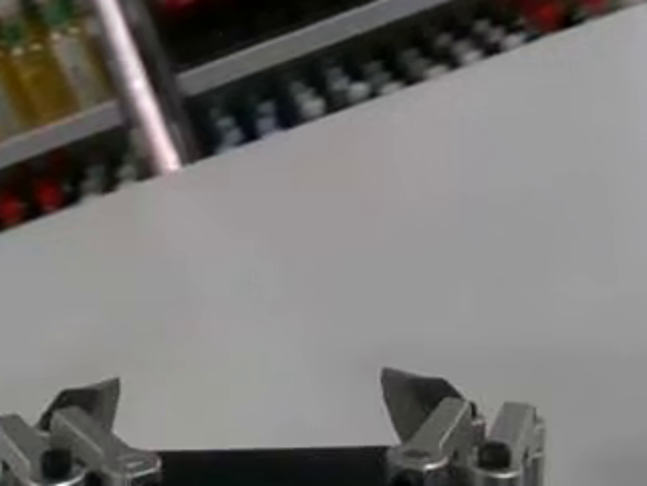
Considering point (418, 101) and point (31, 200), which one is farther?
point (31, 200)

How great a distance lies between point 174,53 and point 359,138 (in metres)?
0.620

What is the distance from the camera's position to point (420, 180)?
46.8cm

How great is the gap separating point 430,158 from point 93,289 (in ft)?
0.844

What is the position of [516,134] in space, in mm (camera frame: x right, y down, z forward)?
(133, -76, 488)

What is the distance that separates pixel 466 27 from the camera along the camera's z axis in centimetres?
127.8

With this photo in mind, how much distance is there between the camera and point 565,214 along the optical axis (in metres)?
0.400

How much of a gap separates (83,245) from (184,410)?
22.8cm

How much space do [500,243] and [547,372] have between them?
102mm

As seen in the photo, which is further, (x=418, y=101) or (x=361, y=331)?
(x=418, y=101)

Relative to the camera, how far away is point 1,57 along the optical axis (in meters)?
0.996

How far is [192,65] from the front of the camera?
3.432 feet

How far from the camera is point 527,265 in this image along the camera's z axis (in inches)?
14.63

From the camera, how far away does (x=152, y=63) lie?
3.178 feet

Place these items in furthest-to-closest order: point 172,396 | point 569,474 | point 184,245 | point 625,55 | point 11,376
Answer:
1. point 625,55
2. point 184,245
3. point 11,376
4. point 172,396
5. point 569,474

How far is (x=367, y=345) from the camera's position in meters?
0.348

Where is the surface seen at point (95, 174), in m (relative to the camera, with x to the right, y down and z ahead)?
(-0.428, -0.129, 1.211)

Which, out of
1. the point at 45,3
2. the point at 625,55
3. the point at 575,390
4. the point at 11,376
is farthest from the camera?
the point at 45,3

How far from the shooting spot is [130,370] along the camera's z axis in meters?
0.376

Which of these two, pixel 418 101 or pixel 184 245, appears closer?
pixel 184 245

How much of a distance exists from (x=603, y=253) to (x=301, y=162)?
245 mm

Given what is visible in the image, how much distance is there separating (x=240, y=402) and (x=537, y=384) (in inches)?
5.47

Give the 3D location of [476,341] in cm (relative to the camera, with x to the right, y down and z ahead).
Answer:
(7.2, 4.8, 33.4)
